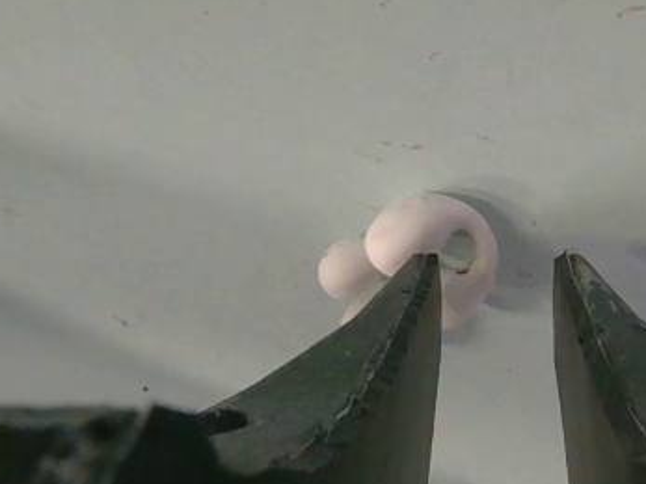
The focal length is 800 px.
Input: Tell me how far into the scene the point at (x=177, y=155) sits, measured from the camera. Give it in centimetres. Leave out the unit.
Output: 17.8
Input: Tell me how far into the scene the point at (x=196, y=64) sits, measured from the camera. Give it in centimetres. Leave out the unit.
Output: 16.0
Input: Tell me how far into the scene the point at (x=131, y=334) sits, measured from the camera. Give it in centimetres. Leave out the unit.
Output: 23.0
